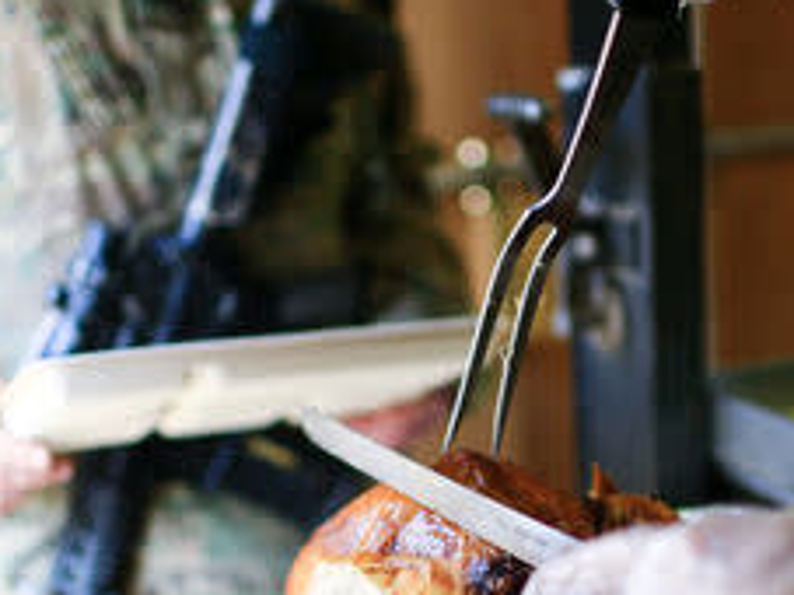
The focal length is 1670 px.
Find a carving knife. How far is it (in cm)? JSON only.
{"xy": [438, 491], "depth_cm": 91.8}
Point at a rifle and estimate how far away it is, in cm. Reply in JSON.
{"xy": [197, 281], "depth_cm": 131.7}
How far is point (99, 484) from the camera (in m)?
1.31
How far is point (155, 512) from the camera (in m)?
1.36
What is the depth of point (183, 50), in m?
1.36
